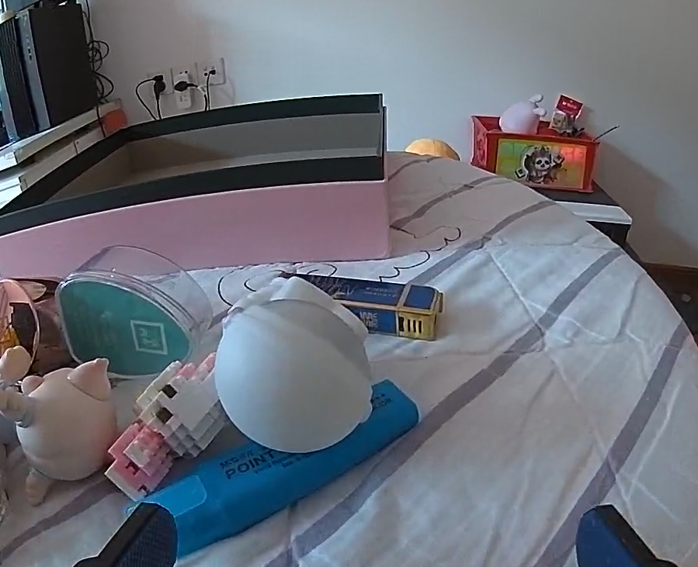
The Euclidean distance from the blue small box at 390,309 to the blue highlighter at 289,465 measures 0.087 m.
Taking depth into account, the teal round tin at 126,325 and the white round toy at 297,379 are 0.100 m apart.
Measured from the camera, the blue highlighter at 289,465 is 0.135 m away.
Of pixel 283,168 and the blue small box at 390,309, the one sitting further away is pixel 283,168.
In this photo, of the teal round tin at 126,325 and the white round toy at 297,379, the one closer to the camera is the white round toy.
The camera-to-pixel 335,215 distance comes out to 0.257 m.
